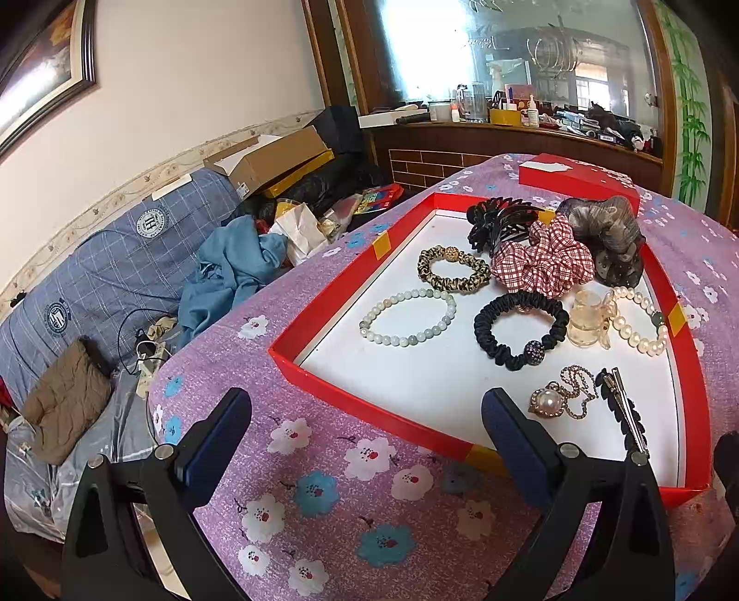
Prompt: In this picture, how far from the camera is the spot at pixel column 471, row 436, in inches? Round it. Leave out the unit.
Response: 5

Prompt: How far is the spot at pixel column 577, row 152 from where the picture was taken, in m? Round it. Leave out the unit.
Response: 0.56

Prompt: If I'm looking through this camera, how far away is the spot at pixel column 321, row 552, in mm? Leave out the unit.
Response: 87

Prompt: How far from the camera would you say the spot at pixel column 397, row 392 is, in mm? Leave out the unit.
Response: 153

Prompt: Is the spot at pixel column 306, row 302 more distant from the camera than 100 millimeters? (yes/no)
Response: yes

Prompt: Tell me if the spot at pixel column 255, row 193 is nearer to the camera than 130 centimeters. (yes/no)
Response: yes

